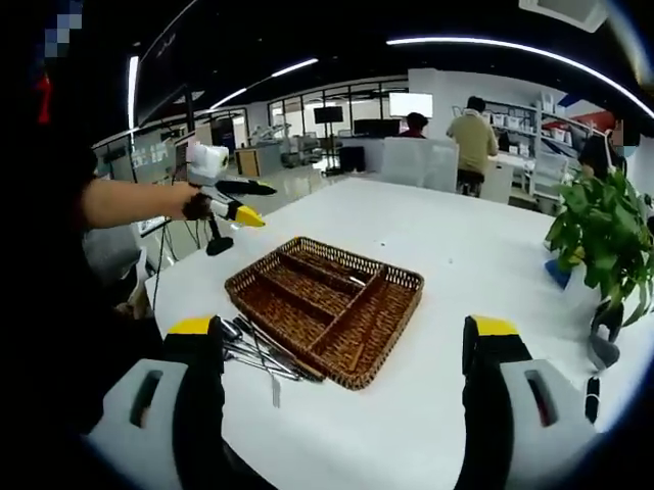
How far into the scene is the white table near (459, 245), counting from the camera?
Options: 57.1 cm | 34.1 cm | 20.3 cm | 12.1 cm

57.1 cm

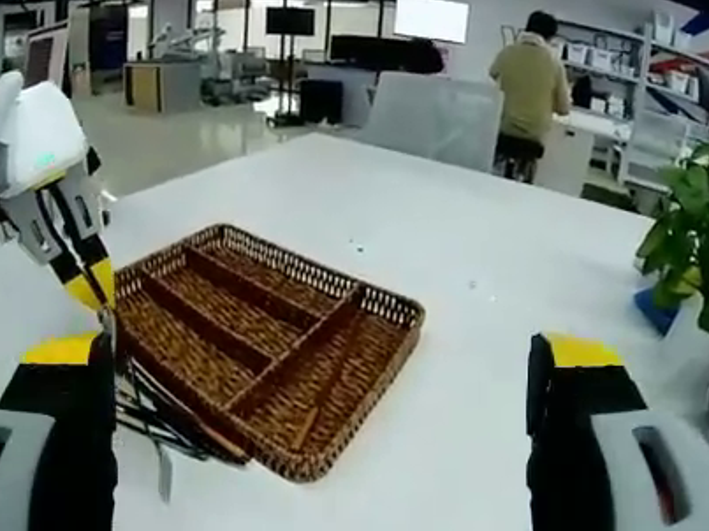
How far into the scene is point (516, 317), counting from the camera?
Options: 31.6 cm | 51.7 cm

51.7 cm

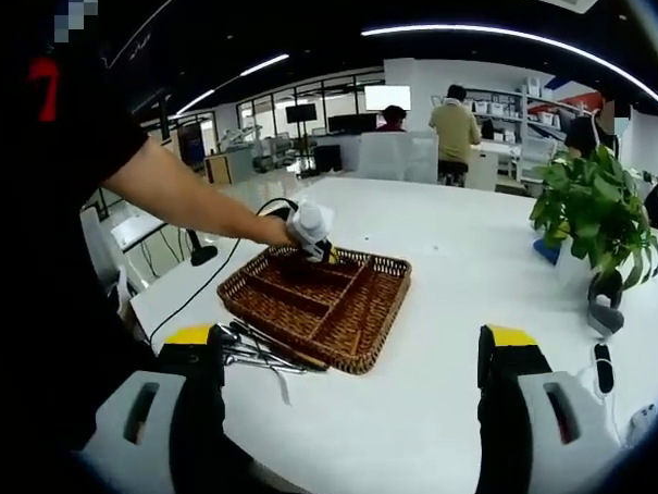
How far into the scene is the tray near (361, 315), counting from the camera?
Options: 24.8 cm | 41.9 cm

41.9 cm

